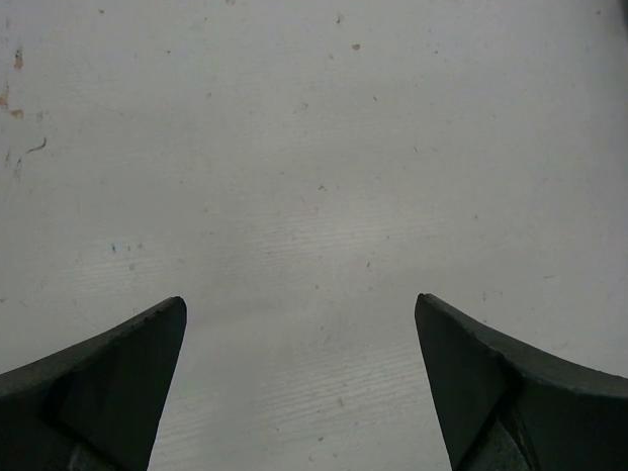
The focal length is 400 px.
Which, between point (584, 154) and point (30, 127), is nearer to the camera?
point (30, 127)

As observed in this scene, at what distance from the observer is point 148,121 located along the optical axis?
0.296 meters

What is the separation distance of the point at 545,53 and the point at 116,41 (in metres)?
0.367

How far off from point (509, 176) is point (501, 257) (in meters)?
0.071

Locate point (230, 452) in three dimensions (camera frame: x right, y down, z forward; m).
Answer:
(-0.059, 0.153, 0.277)

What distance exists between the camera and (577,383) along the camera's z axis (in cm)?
7.0

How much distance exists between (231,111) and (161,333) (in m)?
0.222

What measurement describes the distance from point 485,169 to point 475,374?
0.274m

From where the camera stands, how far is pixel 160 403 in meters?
0.125

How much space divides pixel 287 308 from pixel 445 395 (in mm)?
187

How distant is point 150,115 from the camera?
0.297m

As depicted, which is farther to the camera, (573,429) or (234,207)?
(234,207)

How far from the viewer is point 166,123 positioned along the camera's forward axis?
29.8 cm

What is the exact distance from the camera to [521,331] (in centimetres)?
31.9

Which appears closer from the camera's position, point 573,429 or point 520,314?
point 573,429

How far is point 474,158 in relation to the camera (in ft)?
1.086

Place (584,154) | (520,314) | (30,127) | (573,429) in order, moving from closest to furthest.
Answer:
1. (573,429)
2. (30,127)
3. (520,314)
4. (584,154)

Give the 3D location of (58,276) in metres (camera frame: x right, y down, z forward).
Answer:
(-0.178, 0.028, 0.275)

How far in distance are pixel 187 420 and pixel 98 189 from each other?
0.579 ft

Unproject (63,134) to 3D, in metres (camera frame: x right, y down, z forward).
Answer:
(-0.181, -0.073, 0.287)

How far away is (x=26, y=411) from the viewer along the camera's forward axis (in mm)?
68

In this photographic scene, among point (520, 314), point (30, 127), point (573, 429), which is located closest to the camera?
point (573, 429)

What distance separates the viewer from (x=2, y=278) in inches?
10.62
